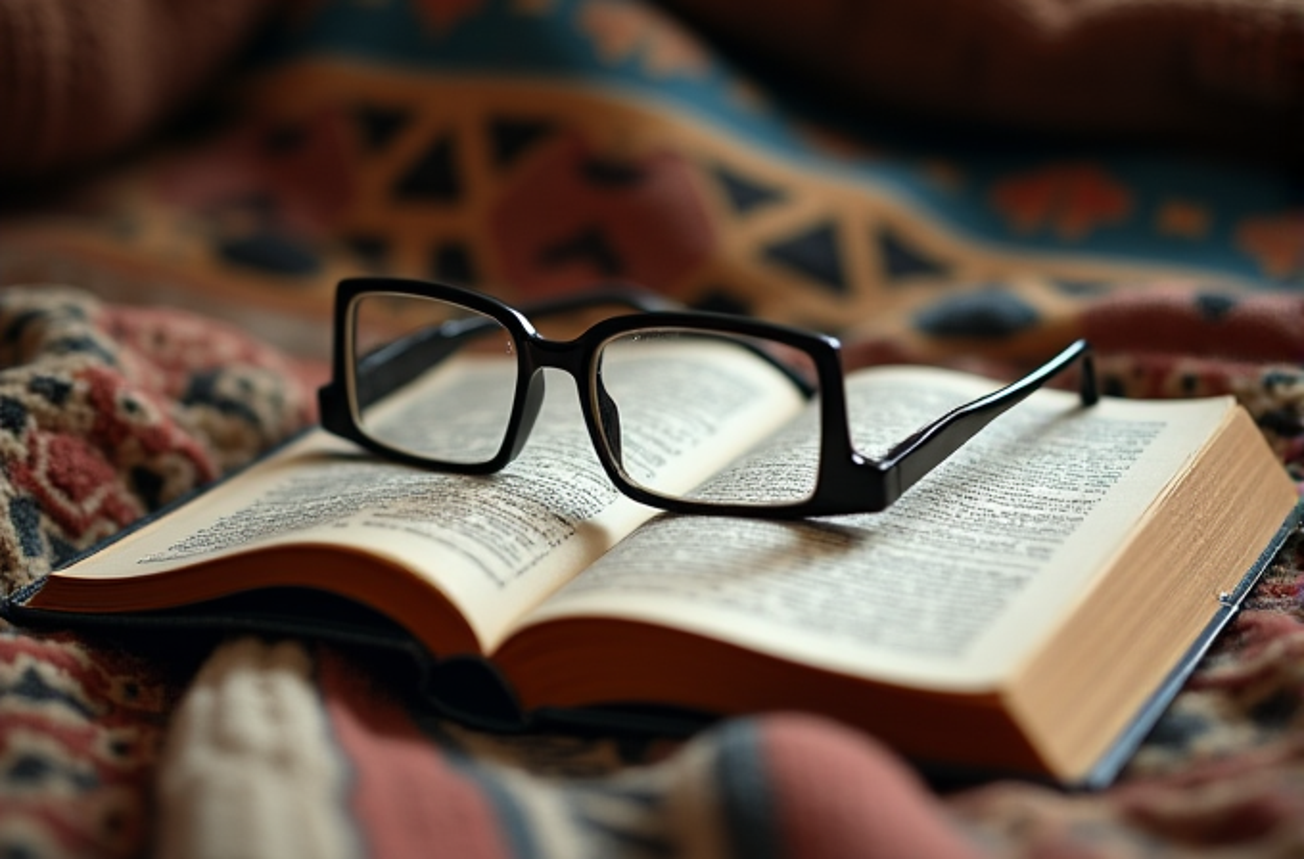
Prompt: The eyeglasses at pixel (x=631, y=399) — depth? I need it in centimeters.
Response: Around 55.6 cm.

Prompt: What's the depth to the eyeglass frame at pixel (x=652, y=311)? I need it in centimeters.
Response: Around 50.1 cm.

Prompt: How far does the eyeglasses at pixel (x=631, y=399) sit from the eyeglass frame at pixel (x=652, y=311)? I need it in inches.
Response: Around 2.3 in.

